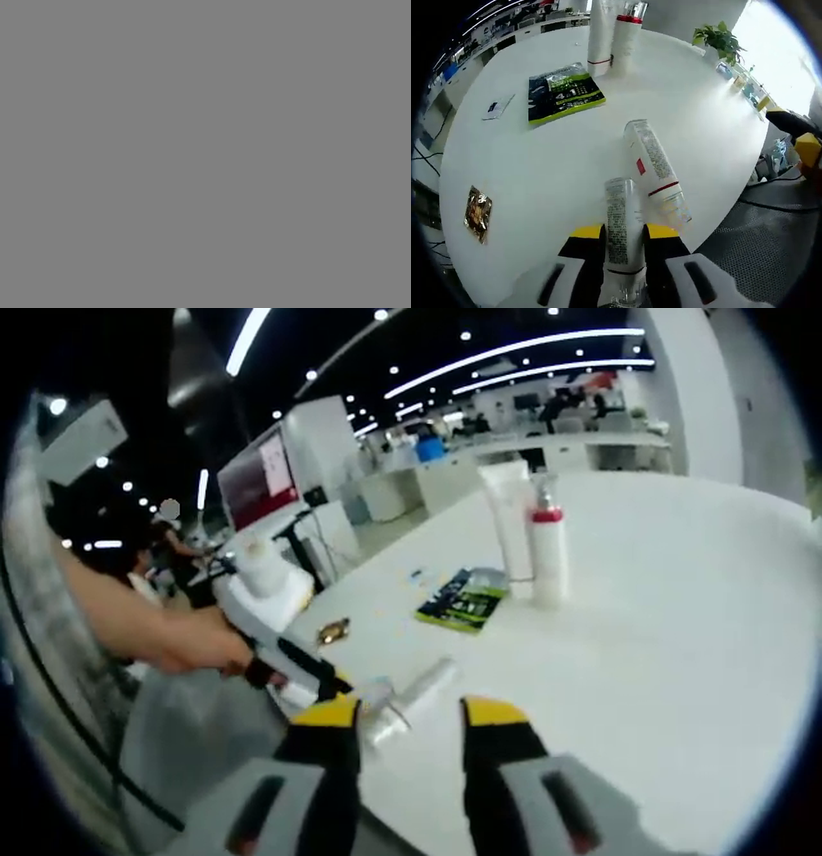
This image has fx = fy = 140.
The camera sees the bench at (539,173) at a depth of thirteen centimetres.
The camera sees the point at (581,214) at a depth of twelve centimetres.
The camera sees the point at (687,95) at a depth of twenty-five centimetres.
The camera sees the point at (715,125) at a depth of twenty-three centimetres.
The camera sees the point at (604,128) at a depth of seventeen centimetres.
The camera sees the point at (550,241) at a depth of ten centimetres.
